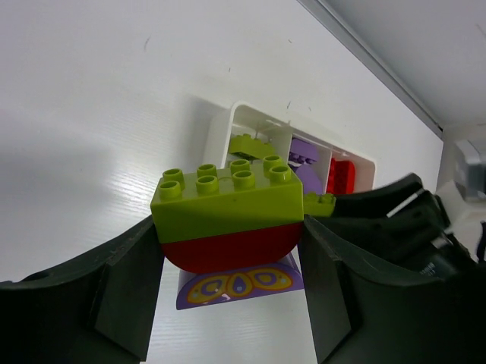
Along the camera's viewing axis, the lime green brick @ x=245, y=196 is 122 mm out.
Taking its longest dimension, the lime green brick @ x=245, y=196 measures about 62 mm.
